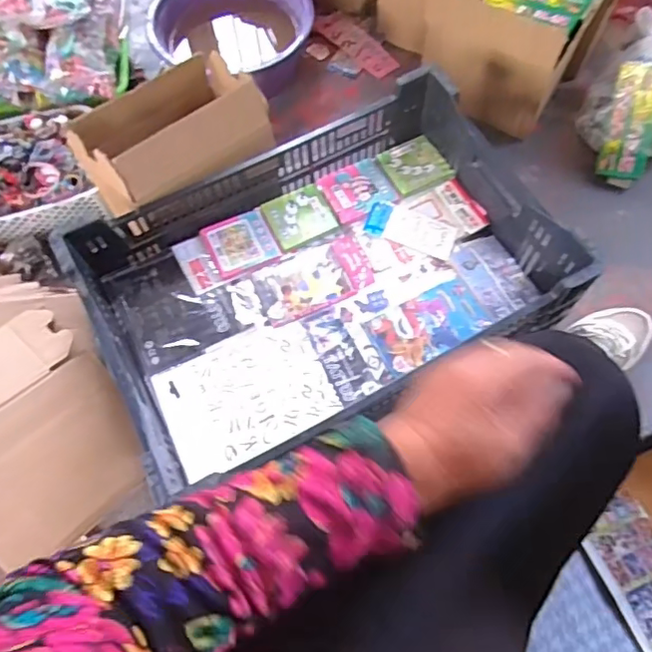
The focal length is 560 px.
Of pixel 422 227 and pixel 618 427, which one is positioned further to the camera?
pixel 422 227

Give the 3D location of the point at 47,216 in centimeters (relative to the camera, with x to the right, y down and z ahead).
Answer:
(-43.8, -17.2, 88.3)

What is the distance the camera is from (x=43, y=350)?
774mm

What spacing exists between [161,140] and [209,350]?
29.0cm

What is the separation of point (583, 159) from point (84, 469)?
0.953 m

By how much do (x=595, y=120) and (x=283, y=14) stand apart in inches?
24.24

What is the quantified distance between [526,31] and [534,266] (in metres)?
0.355

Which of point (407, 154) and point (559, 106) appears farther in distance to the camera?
point (559, 106)

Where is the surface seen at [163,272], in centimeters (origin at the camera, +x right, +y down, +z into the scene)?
(-24.7, -8.1, 85.1)

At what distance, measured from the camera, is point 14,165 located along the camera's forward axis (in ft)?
2.806

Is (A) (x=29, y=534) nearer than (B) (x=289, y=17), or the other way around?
(A) (x=29, y=534)

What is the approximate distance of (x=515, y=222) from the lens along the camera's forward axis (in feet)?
2.657

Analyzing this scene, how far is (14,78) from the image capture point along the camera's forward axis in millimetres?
915

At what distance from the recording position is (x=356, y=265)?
0.844 meters

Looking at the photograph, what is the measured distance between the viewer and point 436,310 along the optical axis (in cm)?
80.9

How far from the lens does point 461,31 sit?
34.94 inches

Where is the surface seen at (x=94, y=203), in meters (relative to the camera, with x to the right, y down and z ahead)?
(-0.365, -0.193, 0.885)

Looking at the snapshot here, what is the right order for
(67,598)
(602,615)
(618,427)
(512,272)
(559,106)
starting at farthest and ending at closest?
1. (559,106)
2. (512,272)
3. (602,615)
4. (618,427)
5. (67,598)

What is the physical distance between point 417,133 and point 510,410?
71.2 centimetres

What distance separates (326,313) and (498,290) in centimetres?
25.7

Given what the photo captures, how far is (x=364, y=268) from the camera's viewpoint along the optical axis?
2.762 ft

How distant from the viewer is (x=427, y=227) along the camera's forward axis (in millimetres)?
869

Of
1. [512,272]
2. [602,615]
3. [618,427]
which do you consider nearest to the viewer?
[618,427]
